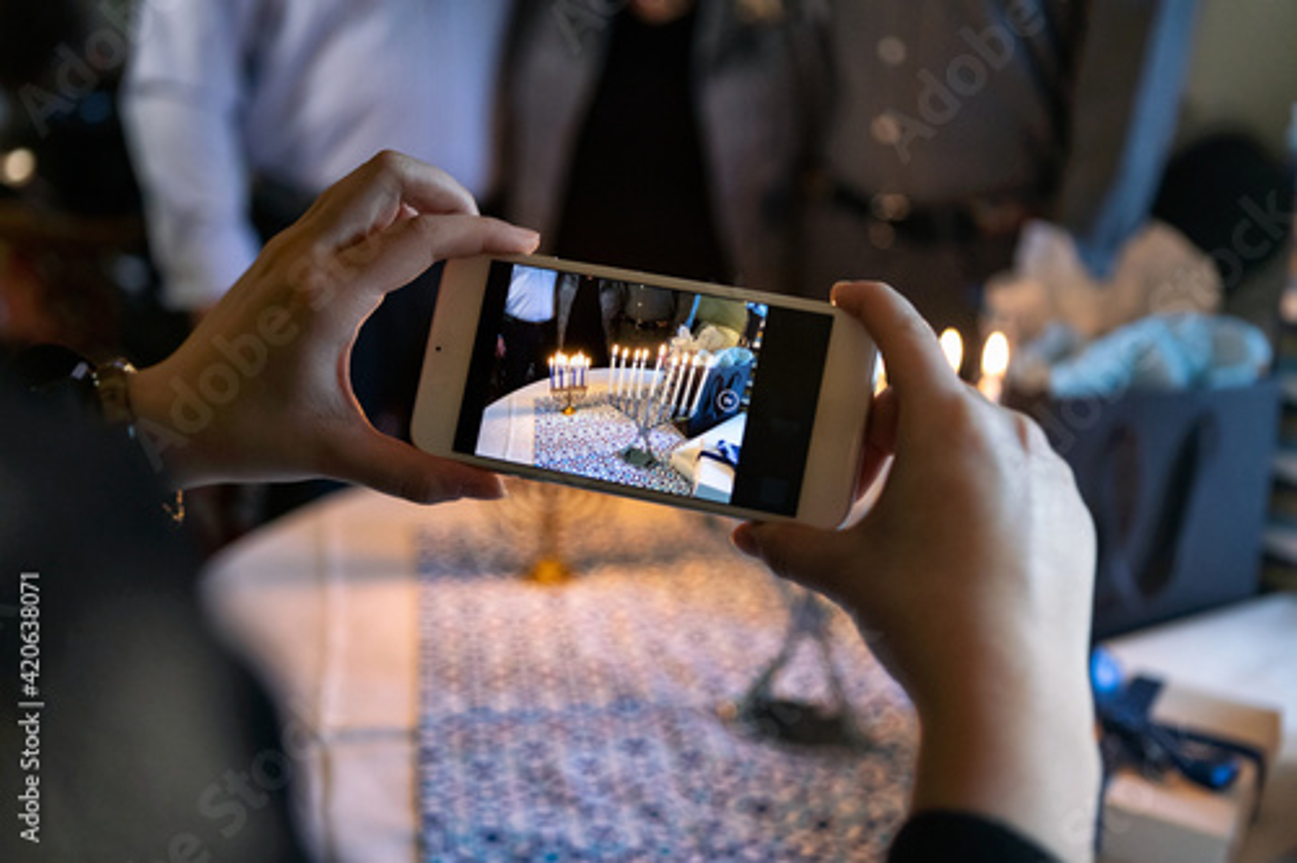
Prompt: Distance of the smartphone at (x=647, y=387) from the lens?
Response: 416 mm

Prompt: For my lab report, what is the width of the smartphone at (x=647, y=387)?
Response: 69 mm

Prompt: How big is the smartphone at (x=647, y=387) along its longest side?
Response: 137 mm

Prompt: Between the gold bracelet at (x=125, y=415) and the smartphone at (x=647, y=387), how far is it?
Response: 167 mm

